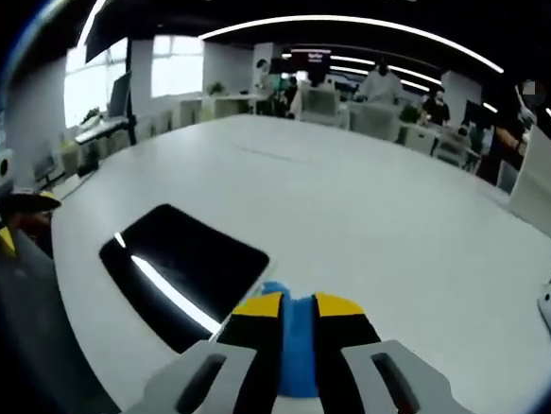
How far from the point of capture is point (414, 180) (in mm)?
485

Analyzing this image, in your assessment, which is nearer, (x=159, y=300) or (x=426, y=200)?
(x=159, y=300)

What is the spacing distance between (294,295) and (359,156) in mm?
542

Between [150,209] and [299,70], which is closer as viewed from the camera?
[150,209]

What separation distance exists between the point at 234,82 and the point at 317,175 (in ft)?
20.389

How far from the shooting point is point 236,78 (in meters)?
5.206

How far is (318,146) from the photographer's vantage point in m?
0.654

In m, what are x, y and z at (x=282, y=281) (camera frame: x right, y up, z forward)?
(0.007, -0.082, 0.211)

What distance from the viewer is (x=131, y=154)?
1.842 feet

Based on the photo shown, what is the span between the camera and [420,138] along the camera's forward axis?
78.65 inches

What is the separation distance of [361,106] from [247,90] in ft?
17.393

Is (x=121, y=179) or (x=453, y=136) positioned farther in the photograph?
(x=453, y=136)

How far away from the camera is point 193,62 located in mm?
4015

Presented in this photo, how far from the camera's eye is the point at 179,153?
0.547m

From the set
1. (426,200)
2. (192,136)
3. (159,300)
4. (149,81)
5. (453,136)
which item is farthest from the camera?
(149,81)

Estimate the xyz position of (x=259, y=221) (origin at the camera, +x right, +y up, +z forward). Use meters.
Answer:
(-0.024, -0.022, 0.297)

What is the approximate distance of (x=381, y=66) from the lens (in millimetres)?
1561

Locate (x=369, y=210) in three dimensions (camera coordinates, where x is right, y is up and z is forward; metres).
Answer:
(0.169, -0.006, 0.336)

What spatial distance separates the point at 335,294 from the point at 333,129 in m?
0.947

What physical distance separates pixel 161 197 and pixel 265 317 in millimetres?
347

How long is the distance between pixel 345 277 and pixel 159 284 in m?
0.215

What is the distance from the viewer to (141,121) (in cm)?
358.6

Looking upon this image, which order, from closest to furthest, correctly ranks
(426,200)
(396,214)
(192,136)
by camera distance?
(396,214) → (426,200) → (192,136)
